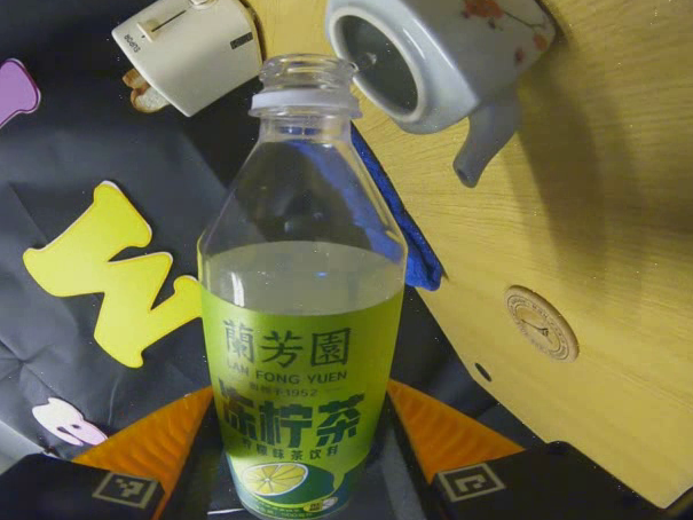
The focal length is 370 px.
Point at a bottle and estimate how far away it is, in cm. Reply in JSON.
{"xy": [300, 246], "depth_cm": 8.8}
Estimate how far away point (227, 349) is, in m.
0.096
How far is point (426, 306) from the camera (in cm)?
67.1
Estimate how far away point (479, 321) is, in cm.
45.5
